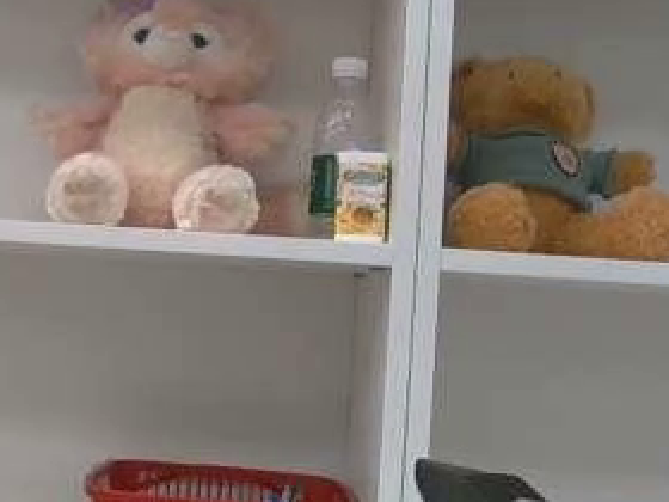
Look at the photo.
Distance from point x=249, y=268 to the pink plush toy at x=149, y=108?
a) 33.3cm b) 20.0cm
b)
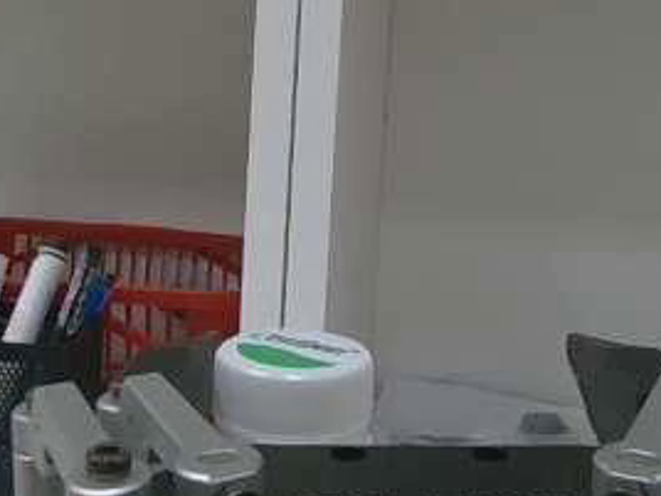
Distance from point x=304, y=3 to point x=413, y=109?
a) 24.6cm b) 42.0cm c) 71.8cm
a)
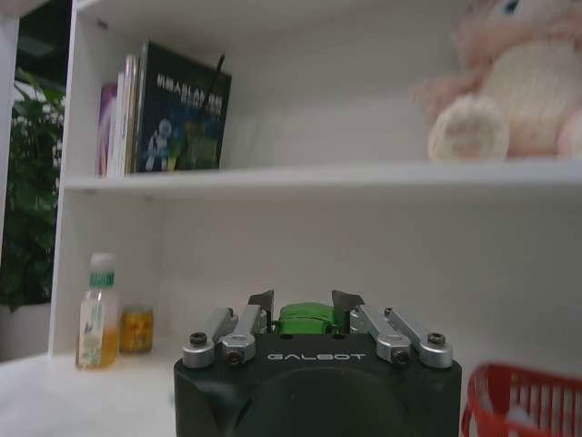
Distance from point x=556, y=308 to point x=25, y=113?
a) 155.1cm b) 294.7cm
b)
